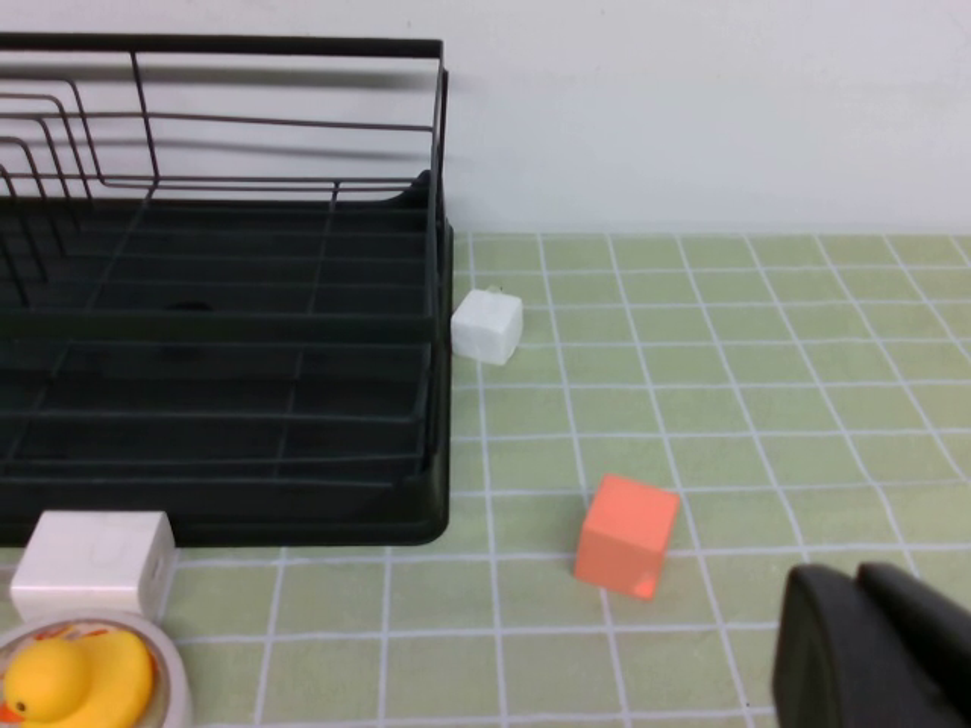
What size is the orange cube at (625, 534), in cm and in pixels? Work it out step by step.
Physical span: about 5.0 cm
Edges: (610, 589), (640, 483)
Span in the image = sqrt((640 - 610)^2 + (589 - 483)^2) = 110 px
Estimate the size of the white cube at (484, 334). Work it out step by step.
Physical span: about 4.0 cm
Edges: (478, 360), (495, 292)
Span in the image = sqrt((495 - 478)^2 + (360 - 292)^2) = 70 px
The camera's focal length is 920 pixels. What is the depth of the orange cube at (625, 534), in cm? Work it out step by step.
Depth = focal length * physical span / span in the image = 920 * 5.0 / 110 = 41.8 cm
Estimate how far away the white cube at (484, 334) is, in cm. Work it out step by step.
Depth = focal length * physical span / span in the image = 920 * 4.0 / 70 = 52.6 cm
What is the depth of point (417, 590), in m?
0.41
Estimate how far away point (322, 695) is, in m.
0.37
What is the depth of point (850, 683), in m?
0.09
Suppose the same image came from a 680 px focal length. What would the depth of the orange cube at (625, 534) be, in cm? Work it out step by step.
Depth = focal length * physical span / span in the image = 680 * 5.0 / 110 = 30.9 cm
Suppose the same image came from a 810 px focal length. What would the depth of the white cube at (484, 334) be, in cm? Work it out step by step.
Depth = focal length * physical span / span in the image = 810 * 4.0 / 70 = 46.3 cm
